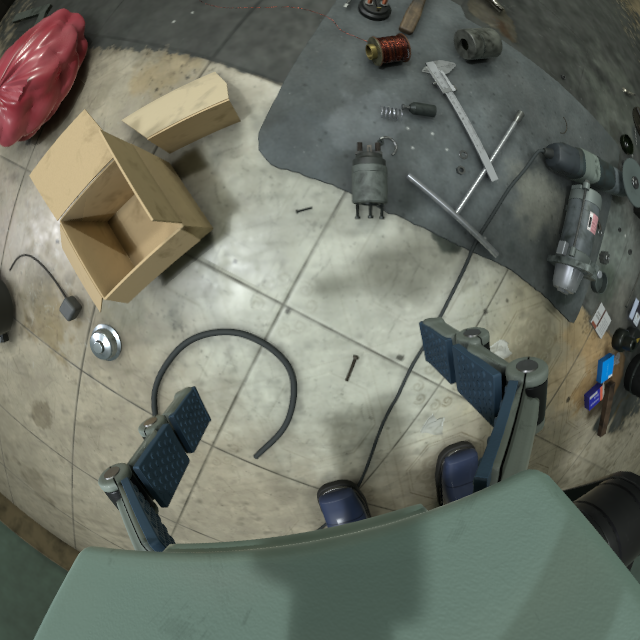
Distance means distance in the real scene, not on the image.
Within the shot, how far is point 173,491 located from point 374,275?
400 mm

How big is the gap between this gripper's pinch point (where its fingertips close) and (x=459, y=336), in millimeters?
81

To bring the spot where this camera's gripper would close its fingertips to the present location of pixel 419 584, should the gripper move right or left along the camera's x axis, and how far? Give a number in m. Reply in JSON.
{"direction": "right", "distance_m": 0.018}

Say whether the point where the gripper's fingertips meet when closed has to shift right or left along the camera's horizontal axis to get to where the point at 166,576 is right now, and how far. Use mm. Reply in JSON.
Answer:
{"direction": "left", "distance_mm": 19}

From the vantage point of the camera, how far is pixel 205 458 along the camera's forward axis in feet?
1.744

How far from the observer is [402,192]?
0.422m

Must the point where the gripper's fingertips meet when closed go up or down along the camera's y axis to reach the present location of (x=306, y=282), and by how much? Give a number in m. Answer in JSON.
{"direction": "up", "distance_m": 0.087}

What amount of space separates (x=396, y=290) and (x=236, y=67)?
439 mm

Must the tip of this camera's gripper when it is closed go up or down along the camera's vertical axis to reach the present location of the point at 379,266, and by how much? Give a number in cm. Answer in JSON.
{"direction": "up", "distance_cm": 11.1}

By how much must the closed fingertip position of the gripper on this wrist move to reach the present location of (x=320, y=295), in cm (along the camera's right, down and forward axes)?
(0.6, -6.8, 29.5)

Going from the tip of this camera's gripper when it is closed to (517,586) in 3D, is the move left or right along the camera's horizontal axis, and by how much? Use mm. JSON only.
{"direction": "right", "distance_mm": 29}

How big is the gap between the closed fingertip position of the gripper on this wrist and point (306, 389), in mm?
343

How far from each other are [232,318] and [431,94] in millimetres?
477

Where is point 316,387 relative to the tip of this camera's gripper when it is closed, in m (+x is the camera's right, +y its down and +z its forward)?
(0.000, 0.078, 0.333)

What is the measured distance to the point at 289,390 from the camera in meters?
0.500

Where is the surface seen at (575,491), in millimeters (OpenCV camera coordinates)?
(292, 196, 232)

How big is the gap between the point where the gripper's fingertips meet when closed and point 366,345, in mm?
328

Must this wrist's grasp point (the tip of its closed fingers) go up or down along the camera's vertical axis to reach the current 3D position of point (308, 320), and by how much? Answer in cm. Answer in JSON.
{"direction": "up", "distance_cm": 3.1}

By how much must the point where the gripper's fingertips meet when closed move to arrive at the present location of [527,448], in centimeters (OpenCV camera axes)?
(6.3, 0.4, -10.0)

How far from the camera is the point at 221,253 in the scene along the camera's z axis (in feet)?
1.439
